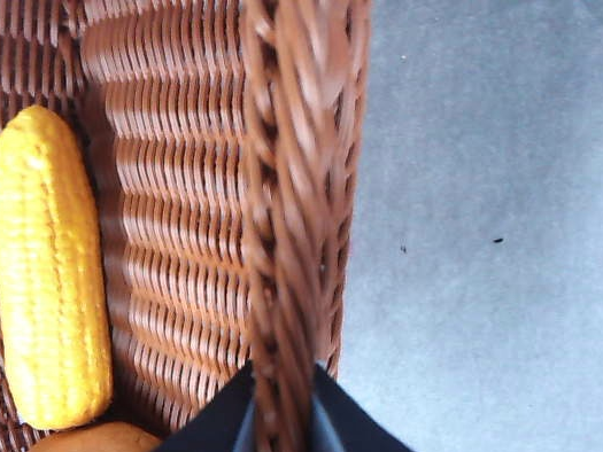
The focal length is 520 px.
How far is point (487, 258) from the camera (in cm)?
30.5
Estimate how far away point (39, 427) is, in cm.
22.1
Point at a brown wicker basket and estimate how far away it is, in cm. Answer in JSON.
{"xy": [188, 231], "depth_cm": 19.5}
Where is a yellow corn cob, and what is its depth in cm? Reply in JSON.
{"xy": [47, 264], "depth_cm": 21.1}
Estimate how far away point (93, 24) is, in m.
0.215
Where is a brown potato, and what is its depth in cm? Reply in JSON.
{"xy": [89, 447], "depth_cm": 21.5}
